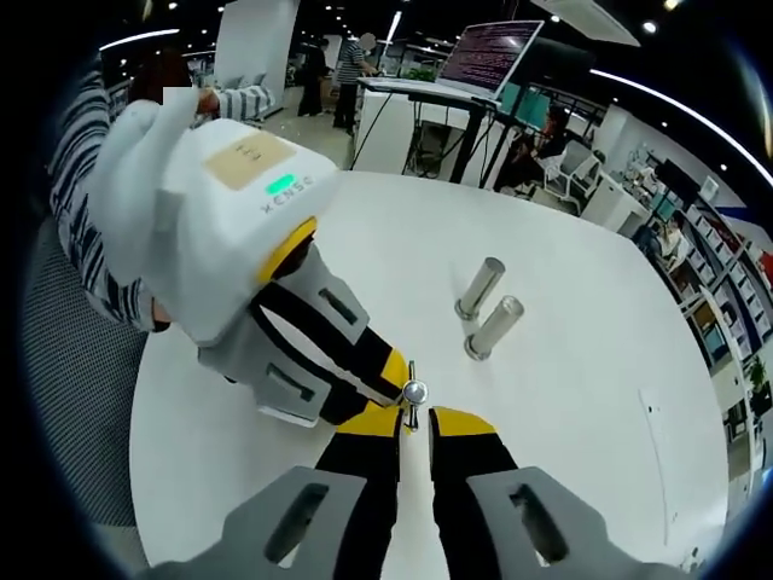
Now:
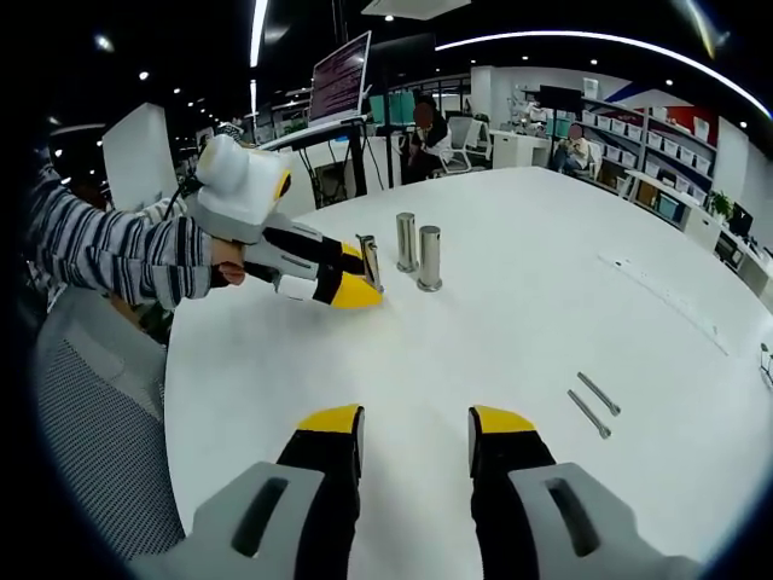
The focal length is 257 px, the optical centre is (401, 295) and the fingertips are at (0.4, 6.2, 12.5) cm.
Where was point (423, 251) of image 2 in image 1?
[493, 322]
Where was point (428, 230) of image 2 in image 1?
[510, 304]
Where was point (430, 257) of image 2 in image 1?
[495, 330]
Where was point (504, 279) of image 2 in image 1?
[548, 380]
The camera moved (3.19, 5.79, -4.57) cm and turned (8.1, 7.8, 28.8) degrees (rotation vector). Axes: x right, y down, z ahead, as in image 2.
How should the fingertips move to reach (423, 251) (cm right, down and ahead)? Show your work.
Same point in image 1: (493, 322)
Lens distortion: small
Corrected for the turn = (493, 322) rotated by (-8.1, -7.8, -28.8) degrees = (468, 318)
Disparity in y = 318 - 251 = 67 px
Pixels from centre = 318 - 295 = 23 px
Depth = (focal length * move down - pixels from centre * move ahead) / disparity = (257 * 5.79 - 23 * (-4.57)) / 67 = (1488.03 - (-105.11)) / 67 = 1593.14 / 67 = 23.8 cm
Right of the camera = (x - centre x) * depth / focal length = (423 - 401) * 23.8 / 257 = 2.0 cm
Down from the camera = (y - centre y) * depth / focal length = (251 - 295) * 23.8 / 257 = -4.1 cm
Offset = (right, down, depth) - fingertips = (2.0, -4.1, 23.8) - (0.4, 6.2, 12.5) = (1.6, -10.3, 11.3) cm
Is that point where the fingertips would close? no
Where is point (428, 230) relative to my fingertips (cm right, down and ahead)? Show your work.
Same point in image 1: (510, 304)
Lens distortion: small
Corrected for the turn = (510, 304) rotated by (-8.1, -7.8, -28.8) degrees = (472, 295)
Disparity in y = 295 - 230 = 65 px
Pixels from centre = 295 - 295 = 0 px
Depth = (focal length * move down - pixels from centre * move ahead) / disparity = (257 * 5.79 - 0 * (-4.57)) / 65 = (1488.03 - 0) / 65 = 1488.03 / 65 = 22.9 cm
Right of the camera ~ 2.4 cm
Down from the camera ~ -6.0 cm
Offset = (right, down, depth) - fingertips = (2.4, -6.0, 22.9) - (0.4, 6.2, 12.5) = (2.0, -12.2, 10.4) cm
Is that point where the fingertips would close? no
